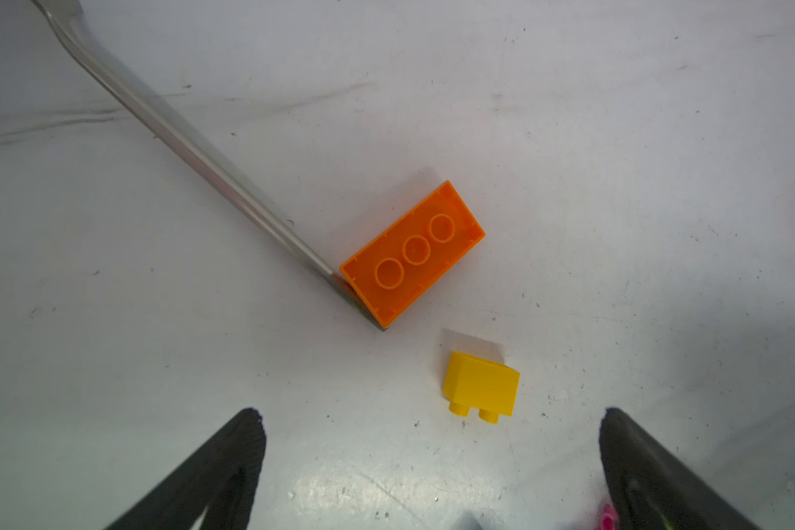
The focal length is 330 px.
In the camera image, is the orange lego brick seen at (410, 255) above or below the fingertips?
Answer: above
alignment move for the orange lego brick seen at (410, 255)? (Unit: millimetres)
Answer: left 8 millimetres, then up 12 millimetres
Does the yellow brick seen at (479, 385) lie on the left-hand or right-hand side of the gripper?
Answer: right
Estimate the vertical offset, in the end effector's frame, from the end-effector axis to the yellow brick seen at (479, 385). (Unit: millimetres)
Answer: down 37 millimetres
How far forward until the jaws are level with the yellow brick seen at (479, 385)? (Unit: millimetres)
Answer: approximately 44 millimetres
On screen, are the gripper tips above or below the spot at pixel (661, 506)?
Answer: above
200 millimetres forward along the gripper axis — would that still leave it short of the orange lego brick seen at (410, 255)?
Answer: no
